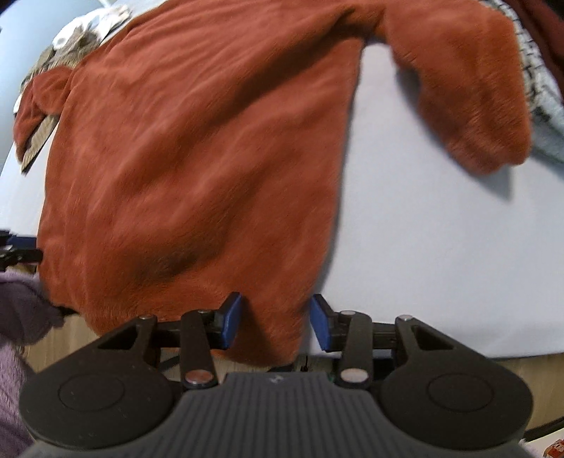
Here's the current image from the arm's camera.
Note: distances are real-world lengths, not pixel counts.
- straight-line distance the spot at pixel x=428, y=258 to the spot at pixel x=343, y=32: 221 mm
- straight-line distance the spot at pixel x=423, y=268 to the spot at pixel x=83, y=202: 308 mm
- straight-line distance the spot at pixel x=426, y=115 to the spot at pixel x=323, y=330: 169 mm
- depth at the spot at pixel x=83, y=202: 219 mm
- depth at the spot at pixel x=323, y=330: 103 mm
